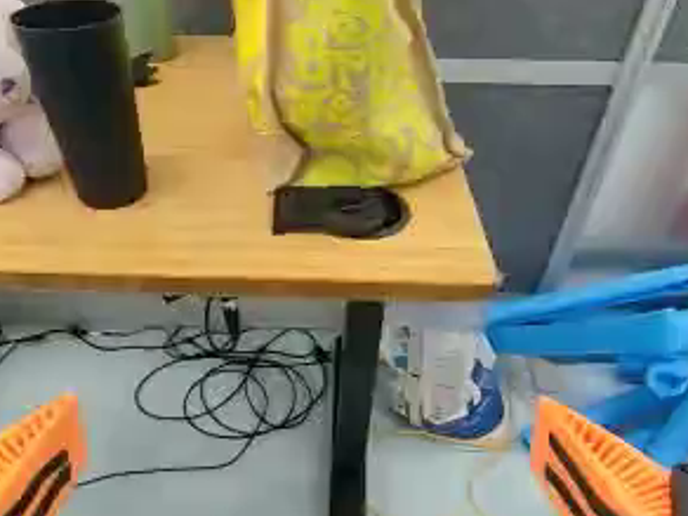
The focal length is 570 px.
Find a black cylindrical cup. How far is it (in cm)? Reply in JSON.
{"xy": [74, 43], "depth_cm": 41.7}
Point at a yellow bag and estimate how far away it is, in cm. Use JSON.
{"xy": [345, 97], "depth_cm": 48.6}
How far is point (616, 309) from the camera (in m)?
1.24
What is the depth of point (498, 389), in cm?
112.3
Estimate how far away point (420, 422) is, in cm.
112.5
